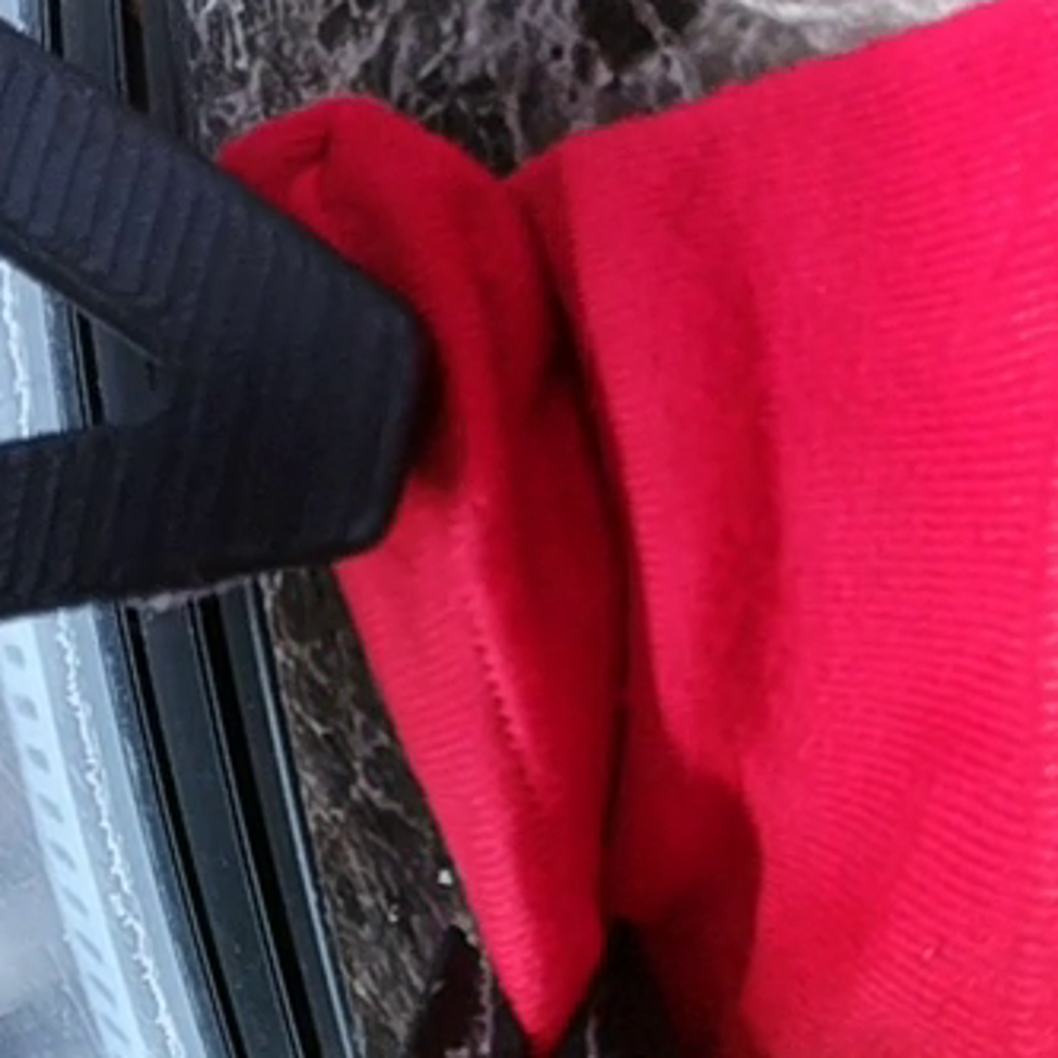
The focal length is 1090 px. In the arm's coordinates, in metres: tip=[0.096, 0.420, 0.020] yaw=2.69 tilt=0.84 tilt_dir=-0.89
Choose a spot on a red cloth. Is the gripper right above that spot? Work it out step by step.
Red cloth: at (976, 576)
Spot straight below the gripper: (603, 950)
Gap right in the picture ≈ 0.028 m
Gap up in the picture ≈ 0.037 m
Picture right, in the arm's axes = (cos(yaw), sin(yaw)) = (cos(2.69), sin(2.69)) = (-0.900, 0.436)
Picture up, in the arm's axes = (-sin(yaw), cos(yaw)) = (-0.436, -0.900)
Move = gap right × picture right + gap up × picture up = 0.028 × (-0.900, 0.436) + 0.037 × (-0.436, -0.900) = (-0.041, -0.021) m
Target = tip + move = (0.096, 0.420) + (-0.041, -0.021) = (0.055, 0.399) m
Length of the move = √((-0.041)² + (-0.021)²) = 0.046 m
Lined up (within 0.02 m)? 0.046 ≥ 0.02, so no
